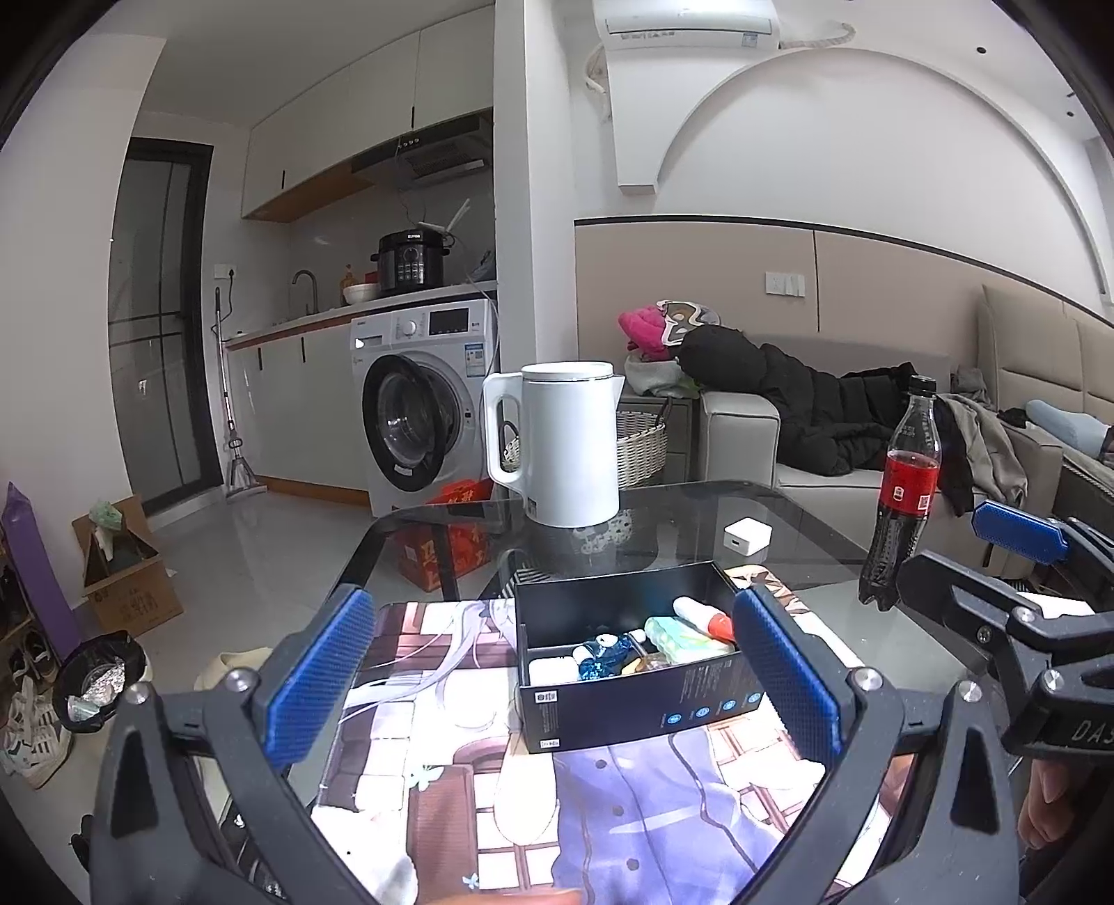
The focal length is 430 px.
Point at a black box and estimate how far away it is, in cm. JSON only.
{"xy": [558, 617], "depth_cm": 35.3}
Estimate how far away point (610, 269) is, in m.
1.67
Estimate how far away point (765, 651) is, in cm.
8.8
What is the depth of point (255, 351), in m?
1.82
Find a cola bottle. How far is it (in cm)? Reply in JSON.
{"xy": [911, 475], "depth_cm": 29.9}
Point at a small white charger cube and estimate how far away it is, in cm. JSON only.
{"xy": [748, 535], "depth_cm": 50.0}
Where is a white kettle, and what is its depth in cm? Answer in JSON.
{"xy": [566, 479], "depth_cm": 59.5}
